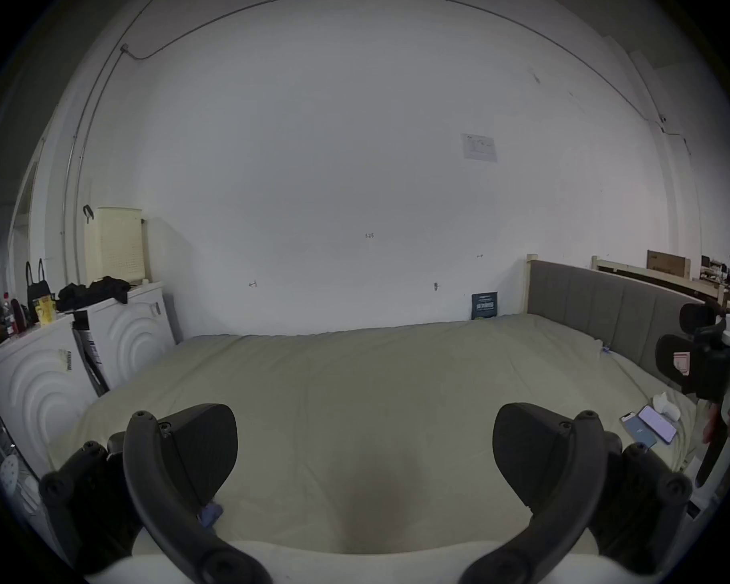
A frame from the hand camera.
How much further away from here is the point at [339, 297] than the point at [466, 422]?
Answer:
Looks like 0.725 metres.
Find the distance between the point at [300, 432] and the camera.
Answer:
0.466 metres.
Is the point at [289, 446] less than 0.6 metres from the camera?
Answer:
yep
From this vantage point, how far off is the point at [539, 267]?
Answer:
Maybe 1.009 metres.
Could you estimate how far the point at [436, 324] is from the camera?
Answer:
1.121 metres.
